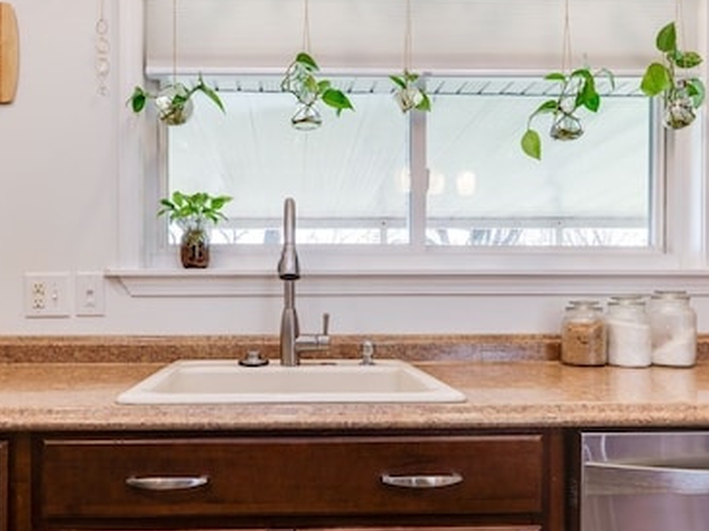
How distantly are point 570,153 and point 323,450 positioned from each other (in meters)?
1.27

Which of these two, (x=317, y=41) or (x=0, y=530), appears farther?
(x=317, y=41)

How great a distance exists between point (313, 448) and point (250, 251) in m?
0.84

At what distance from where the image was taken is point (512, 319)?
73.0 inches

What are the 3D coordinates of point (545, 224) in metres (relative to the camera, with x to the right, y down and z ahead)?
(0.55, -0.12, 1.98)

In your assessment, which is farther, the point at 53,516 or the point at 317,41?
the point at 317,41

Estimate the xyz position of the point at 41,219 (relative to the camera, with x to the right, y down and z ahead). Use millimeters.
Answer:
(-842, -125, 1702)

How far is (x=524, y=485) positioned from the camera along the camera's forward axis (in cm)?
117

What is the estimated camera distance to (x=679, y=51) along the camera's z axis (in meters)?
1.91

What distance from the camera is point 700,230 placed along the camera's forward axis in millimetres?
1936

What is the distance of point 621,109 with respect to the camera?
202cm

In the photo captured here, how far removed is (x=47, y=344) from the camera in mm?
1656

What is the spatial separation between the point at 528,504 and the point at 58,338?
1.22 metres

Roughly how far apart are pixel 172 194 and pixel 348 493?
1.00 meters

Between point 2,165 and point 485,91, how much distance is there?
53.4 inches

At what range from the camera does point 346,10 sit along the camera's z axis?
1.83 meters

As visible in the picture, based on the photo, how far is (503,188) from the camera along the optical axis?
1.96 meters

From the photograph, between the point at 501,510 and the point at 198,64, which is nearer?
the point at 501,510

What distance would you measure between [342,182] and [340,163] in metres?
0.06

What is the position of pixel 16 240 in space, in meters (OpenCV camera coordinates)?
(-0.91, -0.07, 1.69)

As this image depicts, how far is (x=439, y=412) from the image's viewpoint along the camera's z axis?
1.16m
